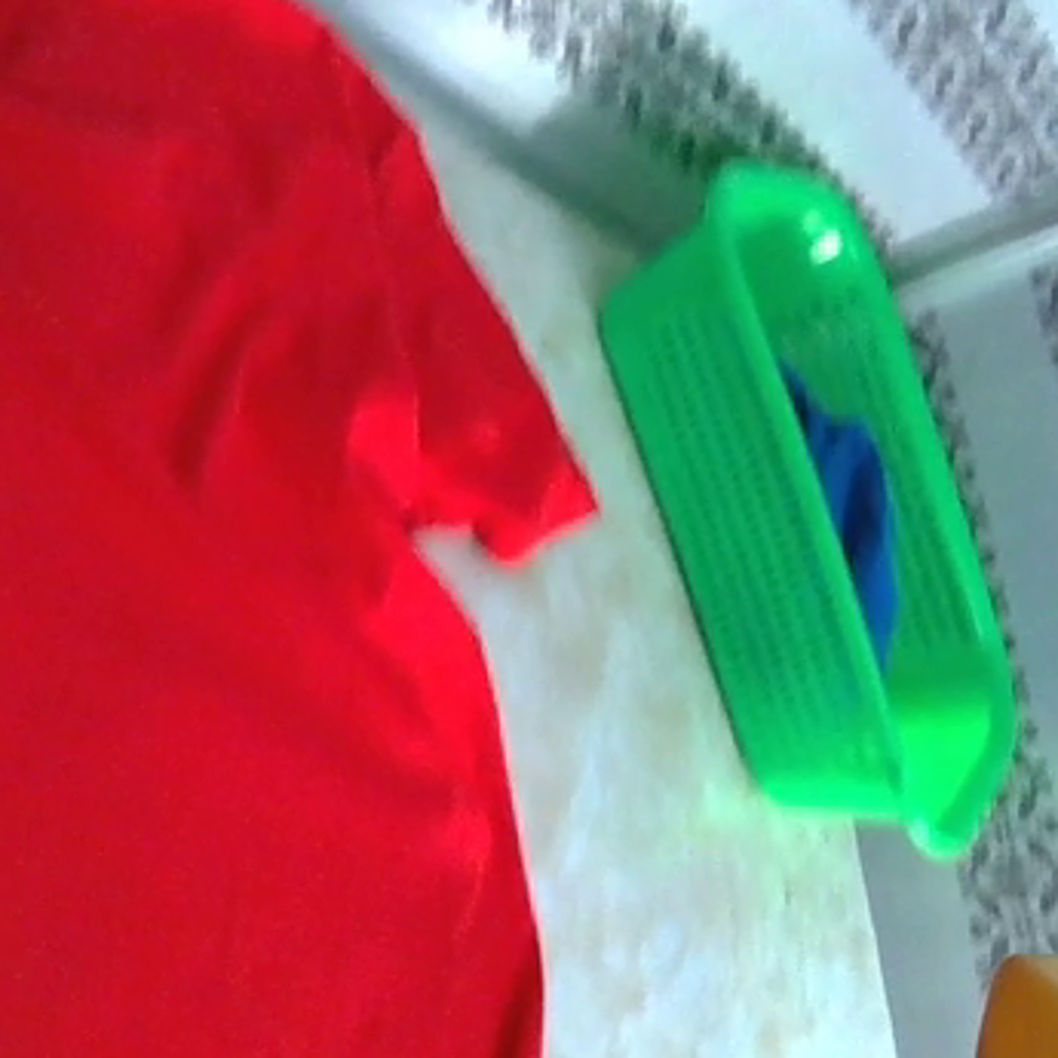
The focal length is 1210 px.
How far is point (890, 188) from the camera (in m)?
0.774
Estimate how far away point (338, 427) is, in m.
0.446
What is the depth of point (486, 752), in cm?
47.4
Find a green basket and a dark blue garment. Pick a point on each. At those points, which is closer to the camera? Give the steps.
Green basket: pixel (777, 283), depth ≈ 77.6 cm
Dark blue garment: pixel (844, 455), depth ≈ 68.3 cm
Compare the depths: 68.3 < 77.6
Answer: dark blue garment
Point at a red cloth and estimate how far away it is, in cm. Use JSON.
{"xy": [7, 345], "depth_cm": 35.5}
